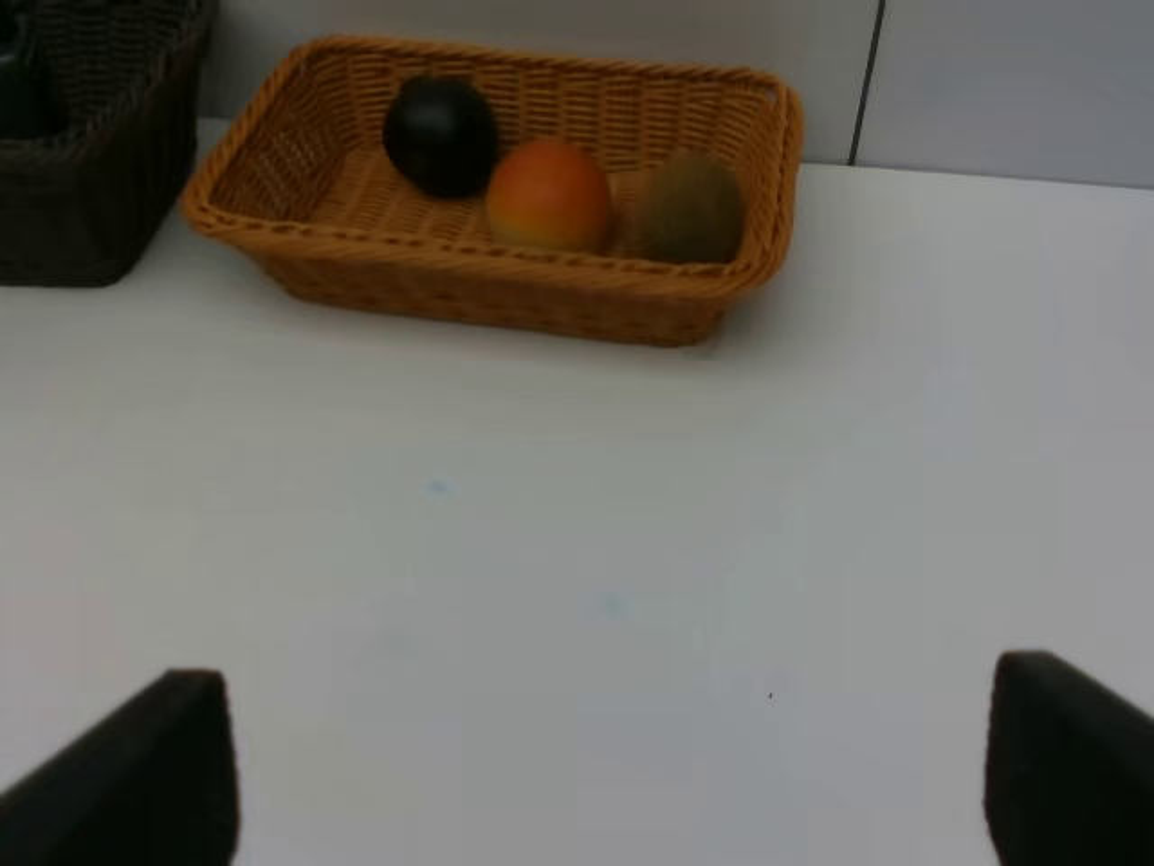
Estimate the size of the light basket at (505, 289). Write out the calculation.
Actual size ≈ 29.8 cm
Edge pixels: (198, 164), (793, 214)
Apparent size = √((793 - 198)² + (214 - 164)²) = 597 px
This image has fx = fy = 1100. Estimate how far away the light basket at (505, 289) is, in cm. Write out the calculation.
Depth = focal length · actual size / apparent size = 1100 · 29.8 / 597 = 54.9 cm
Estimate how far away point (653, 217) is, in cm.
54.3
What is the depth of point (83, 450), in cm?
51.0
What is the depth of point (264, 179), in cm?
59.0
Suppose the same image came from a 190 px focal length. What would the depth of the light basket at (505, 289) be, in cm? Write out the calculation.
Depth = focal length · actual size / apparent size = 190 · 29.8 / 597 = 9.5 cm
